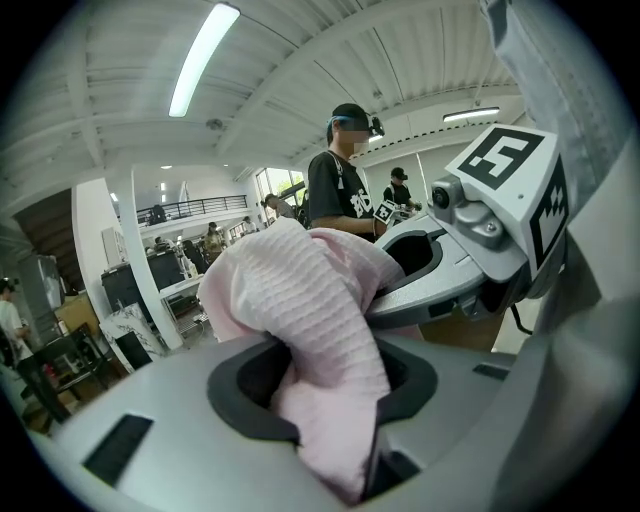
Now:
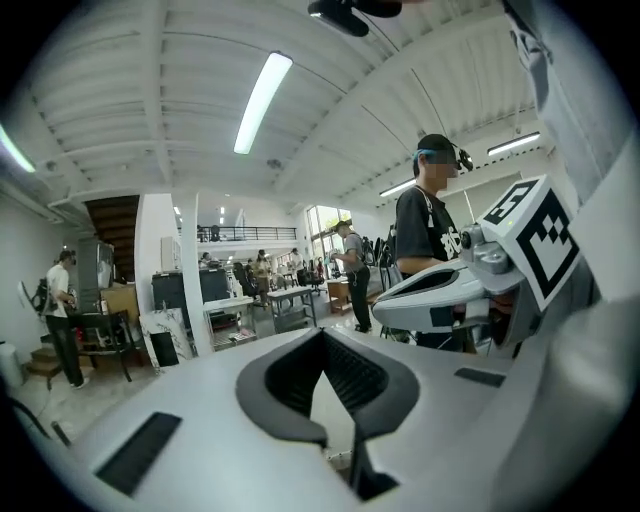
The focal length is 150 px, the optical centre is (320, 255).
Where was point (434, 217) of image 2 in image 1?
moved
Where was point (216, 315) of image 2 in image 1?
[175, 301]
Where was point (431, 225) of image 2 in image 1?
moved
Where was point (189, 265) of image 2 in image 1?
[136, 254]
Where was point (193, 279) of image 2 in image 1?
[143, 268]
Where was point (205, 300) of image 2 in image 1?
[160, 287]
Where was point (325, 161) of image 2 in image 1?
[272, 119]
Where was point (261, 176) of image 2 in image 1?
[201, 140]
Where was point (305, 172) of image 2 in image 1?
[250, 132]
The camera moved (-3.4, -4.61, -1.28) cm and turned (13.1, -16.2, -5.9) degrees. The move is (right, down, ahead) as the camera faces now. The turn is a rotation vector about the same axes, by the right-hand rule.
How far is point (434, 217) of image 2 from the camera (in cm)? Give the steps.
Same point in image 1: it moved, so can't triangulate
Depth by eye: about 51.7 cm
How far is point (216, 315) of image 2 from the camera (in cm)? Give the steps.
Same point in image 1: (175, 301)
Lens distortion: too large to triangulate
Depth by eye: about 201.9 cm
